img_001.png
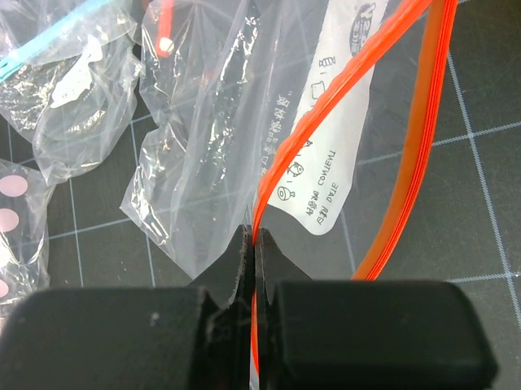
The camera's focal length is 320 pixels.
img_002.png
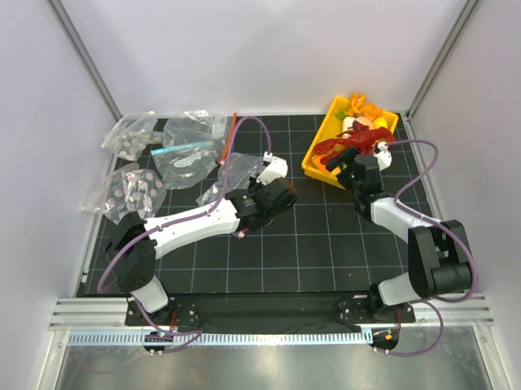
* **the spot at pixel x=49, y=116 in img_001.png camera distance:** 38.5 cm
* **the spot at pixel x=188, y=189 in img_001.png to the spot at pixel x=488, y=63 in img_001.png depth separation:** 8.7 cm
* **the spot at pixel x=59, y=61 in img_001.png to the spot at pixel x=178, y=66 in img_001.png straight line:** 16.3 cm
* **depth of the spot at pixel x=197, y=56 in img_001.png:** 33.1 cm
